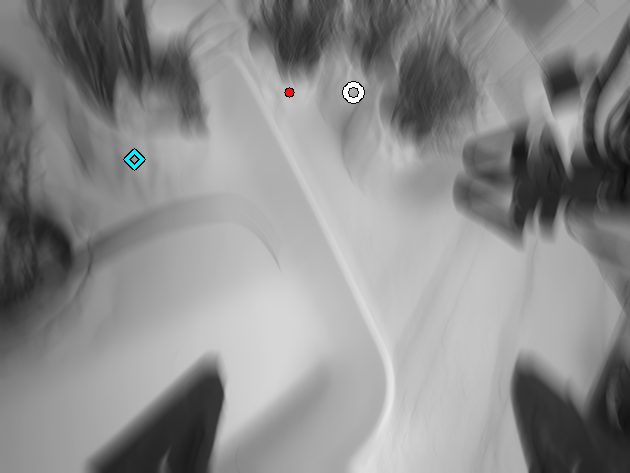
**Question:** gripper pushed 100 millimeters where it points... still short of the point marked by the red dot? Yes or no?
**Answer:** Yes.

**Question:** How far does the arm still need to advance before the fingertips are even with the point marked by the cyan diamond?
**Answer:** 137 millimeters.

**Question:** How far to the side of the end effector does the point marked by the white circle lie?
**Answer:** 7 millimeters left.

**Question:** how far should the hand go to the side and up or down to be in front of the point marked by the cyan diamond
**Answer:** 156 millimeters left / 20 millimeters up.

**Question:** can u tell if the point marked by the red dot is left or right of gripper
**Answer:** Left.

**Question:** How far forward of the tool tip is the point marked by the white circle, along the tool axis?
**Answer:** 319 millimeters.

